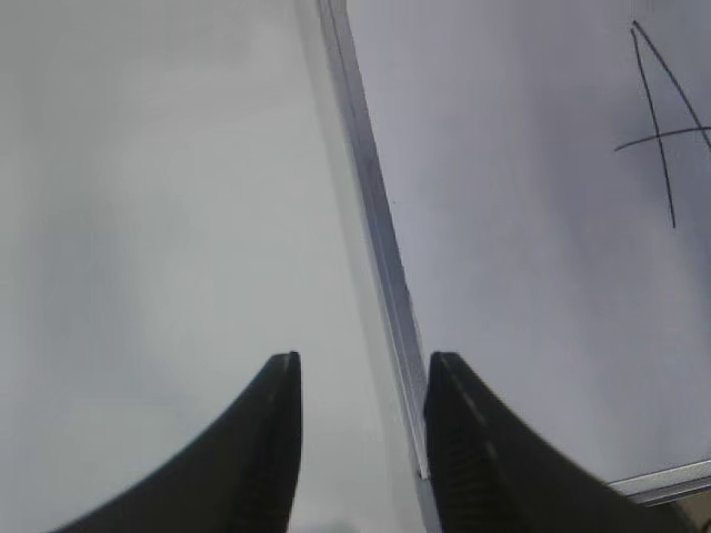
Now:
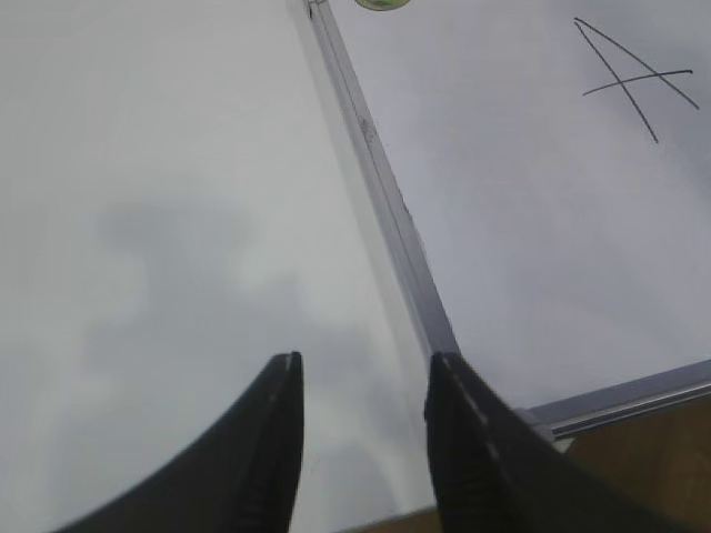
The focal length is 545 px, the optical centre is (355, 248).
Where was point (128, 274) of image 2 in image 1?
[135, 338]
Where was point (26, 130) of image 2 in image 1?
out of view
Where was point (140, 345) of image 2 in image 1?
[155, 414]
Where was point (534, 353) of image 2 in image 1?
hidden
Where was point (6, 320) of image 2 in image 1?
[20, 380]
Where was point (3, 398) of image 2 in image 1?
[34, 458]
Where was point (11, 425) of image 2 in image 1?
[47, 484]
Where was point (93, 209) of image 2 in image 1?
[89, 259]
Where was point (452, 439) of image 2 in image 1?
on the gripper
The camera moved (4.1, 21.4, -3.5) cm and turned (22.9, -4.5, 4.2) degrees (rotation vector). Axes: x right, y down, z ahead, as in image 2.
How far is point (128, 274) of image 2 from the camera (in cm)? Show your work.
Same point in image 1: (135, 338)
Lens distortion: small
Corrected for the turn = (135, 338) rotated by (-22.9, 4.5, -4.2) degrees = (168, 603)
Disparity in y = 603 - 274 = 329 px
Pixels from centre = 603 - 248 = 355 px
Depth = (focal length * move down - pixels from centre * move ahead) / disparity = (545 * 21.4 - 355 * (-3.5)) / 329 = (11663 - (-1242.5)) / 329 = 12905.5 / 329 = 39.2 cm
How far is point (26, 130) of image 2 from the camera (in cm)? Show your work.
Same point in image 1: out of view, so can't triangulate
Estimated depth ≈ 46.6 cm
